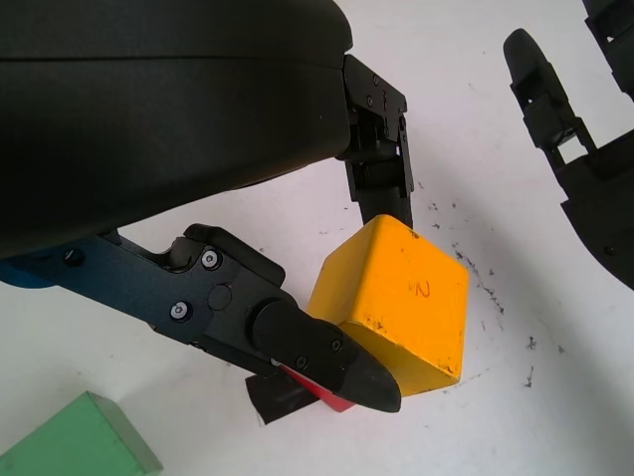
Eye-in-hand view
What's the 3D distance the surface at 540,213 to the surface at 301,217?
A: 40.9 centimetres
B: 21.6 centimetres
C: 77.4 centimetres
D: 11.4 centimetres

B

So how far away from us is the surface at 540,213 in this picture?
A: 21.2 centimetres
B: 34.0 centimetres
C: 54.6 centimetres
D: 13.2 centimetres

B

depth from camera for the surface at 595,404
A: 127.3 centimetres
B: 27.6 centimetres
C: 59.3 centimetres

B

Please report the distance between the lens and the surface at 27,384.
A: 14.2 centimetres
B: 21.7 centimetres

B

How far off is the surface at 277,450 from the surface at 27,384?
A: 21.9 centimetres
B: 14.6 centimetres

B

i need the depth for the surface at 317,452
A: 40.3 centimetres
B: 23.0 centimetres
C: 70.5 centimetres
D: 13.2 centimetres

B

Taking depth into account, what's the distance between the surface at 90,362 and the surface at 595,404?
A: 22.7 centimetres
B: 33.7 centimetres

B

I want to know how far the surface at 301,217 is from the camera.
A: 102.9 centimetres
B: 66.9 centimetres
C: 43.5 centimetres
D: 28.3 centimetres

D

